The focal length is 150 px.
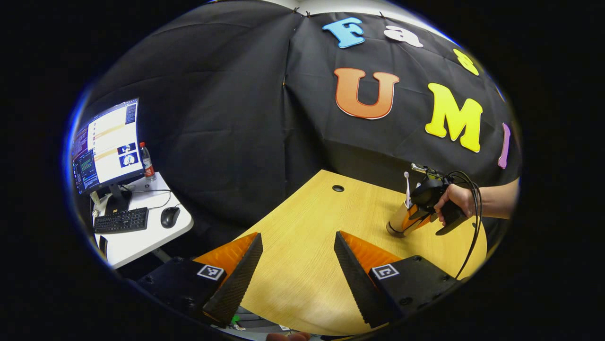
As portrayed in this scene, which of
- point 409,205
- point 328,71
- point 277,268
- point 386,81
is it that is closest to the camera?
point 277,268

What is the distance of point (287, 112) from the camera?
78.6 cm

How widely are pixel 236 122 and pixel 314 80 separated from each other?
48.8 centimetres

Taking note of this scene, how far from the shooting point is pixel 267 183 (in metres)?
0.913

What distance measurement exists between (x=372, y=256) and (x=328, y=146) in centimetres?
67.7

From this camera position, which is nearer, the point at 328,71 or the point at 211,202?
the point at 328,71

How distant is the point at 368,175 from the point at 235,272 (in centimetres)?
71.4

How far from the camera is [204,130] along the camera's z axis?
24.54 inches

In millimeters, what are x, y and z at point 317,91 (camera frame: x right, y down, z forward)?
(80, -478, 673)

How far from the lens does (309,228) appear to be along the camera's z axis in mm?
373

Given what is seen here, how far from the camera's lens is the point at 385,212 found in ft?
1.478

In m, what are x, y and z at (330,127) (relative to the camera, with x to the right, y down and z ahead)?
(0.139, -0.250, 0.704)

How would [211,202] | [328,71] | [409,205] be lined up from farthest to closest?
[211,202]
[328,71]
[409,205]

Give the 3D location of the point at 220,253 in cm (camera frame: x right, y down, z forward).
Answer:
(-6.7, 7.6, 9.3)

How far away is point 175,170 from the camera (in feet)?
1.958

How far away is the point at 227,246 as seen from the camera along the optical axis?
10.6 cm

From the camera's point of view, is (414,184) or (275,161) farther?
(275,161)

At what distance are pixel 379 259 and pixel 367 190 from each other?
55.4 cm

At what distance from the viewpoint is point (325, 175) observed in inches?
26.56

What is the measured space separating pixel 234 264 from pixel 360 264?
0.305 ft

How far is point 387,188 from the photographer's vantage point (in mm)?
650

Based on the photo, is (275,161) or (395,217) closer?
(395,217)

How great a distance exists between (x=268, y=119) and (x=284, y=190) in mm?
525
